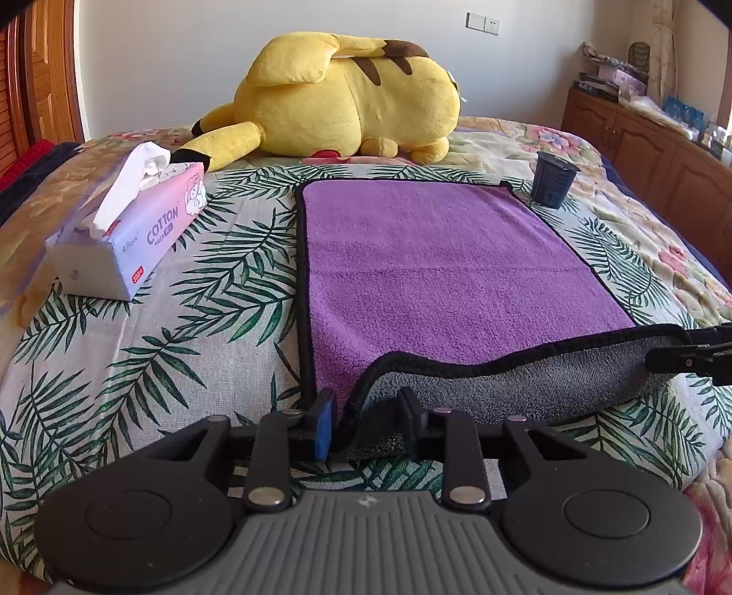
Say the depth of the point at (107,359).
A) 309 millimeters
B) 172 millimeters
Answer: B
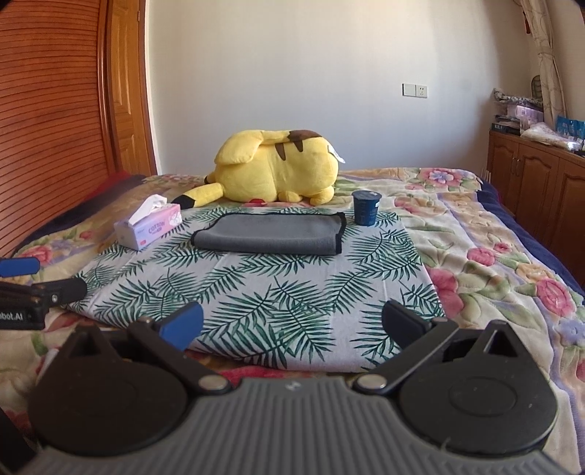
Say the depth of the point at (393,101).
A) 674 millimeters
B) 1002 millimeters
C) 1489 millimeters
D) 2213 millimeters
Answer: C
